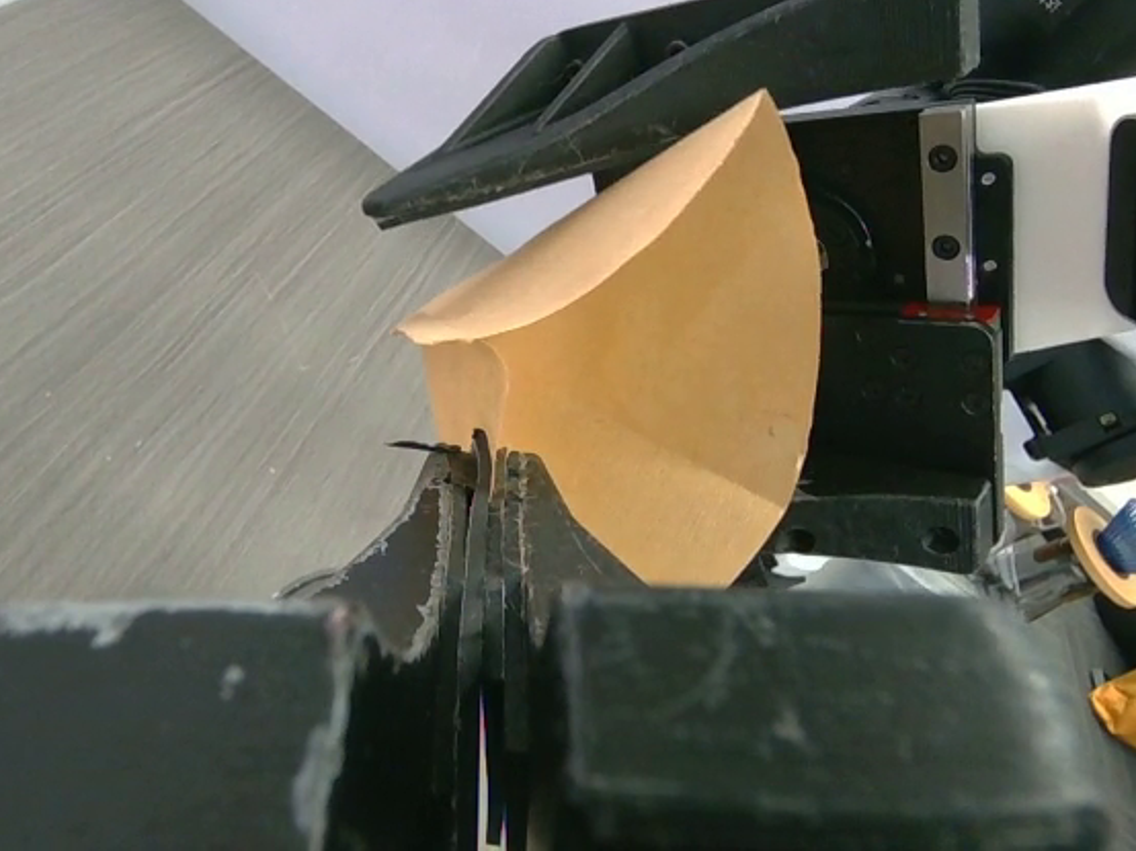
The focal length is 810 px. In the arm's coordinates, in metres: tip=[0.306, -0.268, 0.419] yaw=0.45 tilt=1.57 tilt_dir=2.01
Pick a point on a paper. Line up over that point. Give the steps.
Paper: at (638, 419)
Where the gripper would land: (108, 823)
Offset right in the image: about 0.028 m
Offset up in the image: about 0.011 m
Image right, in the arm's axes = (cos(yaw), sin(yaw)) = (cos(0.45), sin(0.45)) = (0.900, 0.435)
Image up, in the arm's axes = (-sin(yaw), cos(yaw)) = (-0.435, 0.900)
Move = offset right * image right + offset up * image up = 0.028 * (0.900, 0.435) + 0.011 * (-0.435, 0.900) = (0.020, 0.022) m
New position = tip + move = (0.306, -0.268) + (0.020, 0.022) = (0.326, -0.246) m
Distance to move = sqrt(0.020^2 + 0.022^2) = 0.030 m
Already lined up (within 0.02 m)? 0.030 >= 0.02, so no
